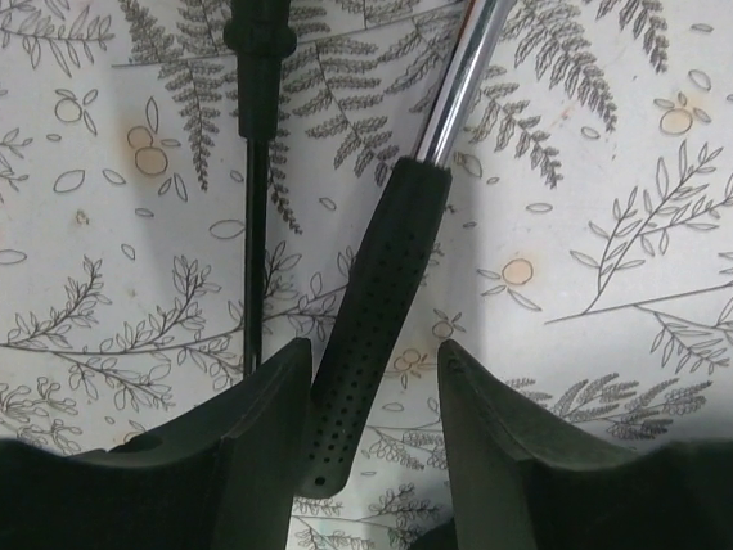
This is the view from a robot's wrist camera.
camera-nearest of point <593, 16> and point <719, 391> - point <593, 16>
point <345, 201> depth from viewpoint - 138 millimetres
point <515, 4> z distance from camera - 120 millimetres
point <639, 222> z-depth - 134 millimetres
